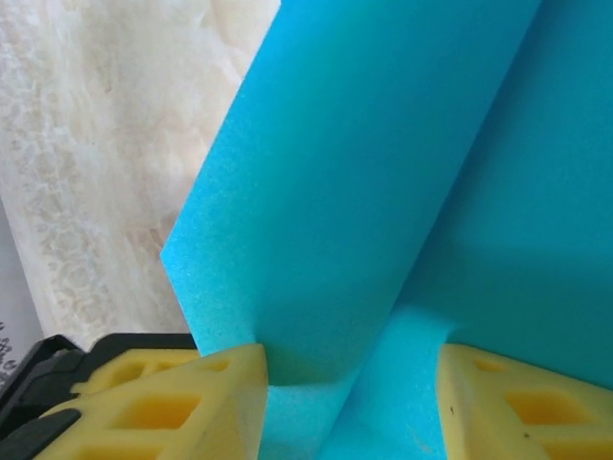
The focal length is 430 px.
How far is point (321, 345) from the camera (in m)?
0.087
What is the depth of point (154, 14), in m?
0.145
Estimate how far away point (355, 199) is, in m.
0.073
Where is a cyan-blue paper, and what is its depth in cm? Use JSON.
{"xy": [384, 59], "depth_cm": 6.3}
